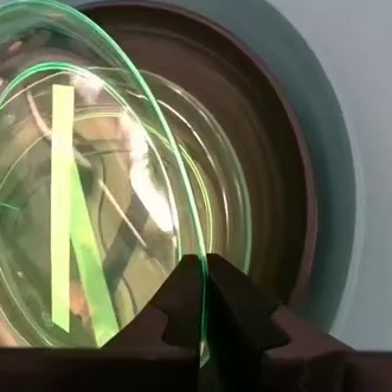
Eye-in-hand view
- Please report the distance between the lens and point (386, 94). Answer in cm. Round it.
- The distance between the lens and point (386, 94) is 17 cm.
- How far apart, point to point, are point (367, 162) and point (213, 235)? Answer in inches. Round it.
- The estimated distance from point (213, 235) to point (367, 162) is 3 in.
